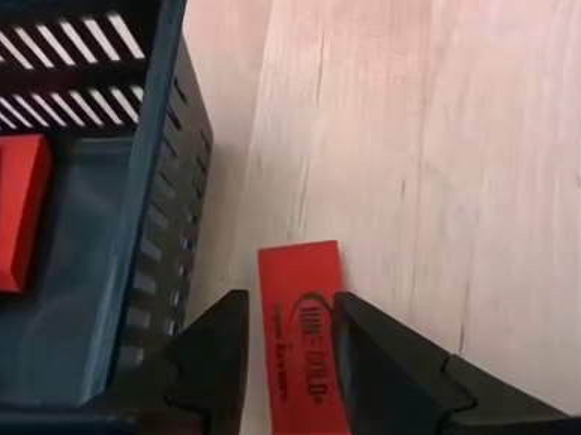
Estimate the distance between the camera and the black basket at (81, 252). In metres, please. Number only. 0.145
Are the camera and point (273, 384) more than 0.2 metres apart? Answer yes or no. no
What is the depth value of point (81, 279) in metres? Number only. 0.142
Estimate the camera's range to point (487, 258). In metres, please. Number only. 0.120
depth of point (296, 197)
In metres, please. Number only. 0.135
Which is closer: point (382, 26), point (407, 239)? point (407, 239)
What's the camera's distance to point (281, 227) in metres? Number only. 0.134
